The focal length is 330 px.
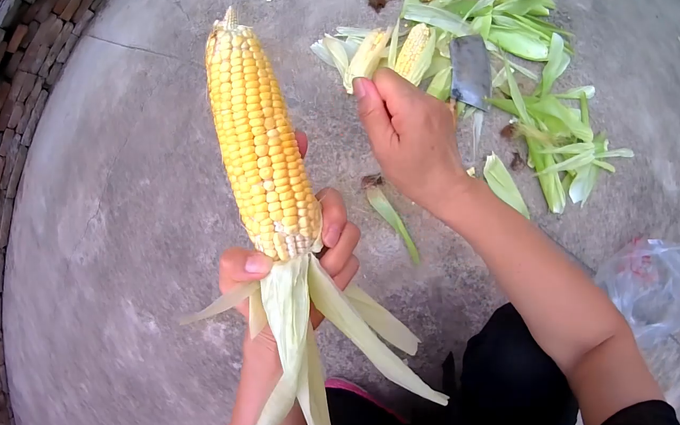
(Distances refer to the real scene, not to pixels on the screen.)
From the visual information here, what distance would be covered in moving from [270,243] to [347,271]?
0.058 meters

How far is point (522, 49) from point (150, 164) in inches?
37.87

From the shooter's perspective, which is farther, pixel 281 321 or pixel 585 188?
pixel 585 188

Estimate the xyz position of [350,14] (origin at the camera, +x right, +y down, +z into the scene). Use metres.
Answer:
(0.018, -0.491, 0.700)

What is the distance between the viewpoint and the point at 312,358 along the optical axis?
8.82 inches

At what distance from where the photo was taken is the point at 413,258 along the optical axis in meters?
0.627

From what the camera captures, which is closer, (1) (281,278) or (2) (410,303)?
(1) (281,278)

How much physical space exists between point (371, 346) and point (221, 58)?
0.214 meters

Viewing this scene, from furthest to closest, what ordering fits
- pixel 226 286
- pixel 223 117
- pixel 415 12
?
pixel 415 12 → pixel 226 286 → pixel 223 117

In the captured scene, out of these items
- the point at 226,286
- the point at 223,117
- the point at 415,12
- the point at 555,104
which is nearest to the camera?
the point at 223,117

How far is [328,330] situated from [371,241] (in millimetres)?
206

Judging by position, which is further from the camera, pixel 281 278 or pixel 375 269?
pixel 375 269

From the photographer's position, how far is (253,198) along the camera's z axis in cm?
19.5

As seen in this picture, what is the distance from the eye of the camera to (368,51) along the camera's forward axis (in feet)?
2.063

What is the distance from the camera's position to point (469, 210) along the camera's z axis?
23.1cm

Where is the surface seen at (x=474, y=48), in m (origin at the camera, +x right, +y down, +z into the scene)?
(0.292, -0.385, 0.636)

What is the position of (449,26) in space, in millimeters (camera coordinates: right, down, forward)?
(237, -438, 639)

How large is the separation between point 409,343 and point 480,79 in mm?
585

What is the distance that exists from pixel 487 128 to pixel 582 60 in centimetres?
39.2

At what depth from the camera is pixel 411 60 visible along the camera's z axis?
0.605 meters

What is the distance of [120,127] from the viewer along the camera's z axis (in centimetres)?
79.3

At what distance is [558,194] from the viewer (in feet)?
1.843

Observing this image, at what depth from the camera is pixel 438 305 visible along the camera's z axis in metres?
0.614
